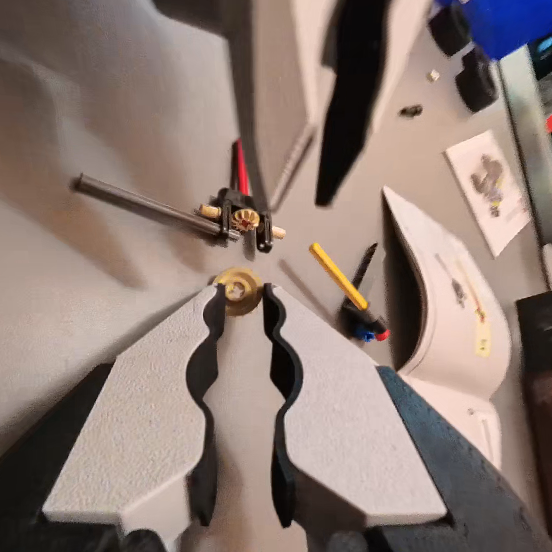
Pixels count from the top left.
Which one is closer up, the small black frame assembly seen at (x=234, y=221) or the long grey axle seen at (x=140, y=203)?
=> The long grey axle.
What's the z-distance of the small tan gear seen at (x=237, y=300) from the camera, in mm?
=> 153 mm.
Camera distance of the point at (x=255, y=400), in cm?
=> 15 cm.
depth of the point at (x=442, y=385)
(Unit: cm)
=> 25 cm.
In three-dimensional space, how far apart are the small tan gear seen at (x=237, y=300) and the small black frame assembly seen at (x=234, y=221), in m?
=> 0.04 m.
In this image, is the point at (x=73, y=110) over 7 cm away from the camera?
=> Yes.
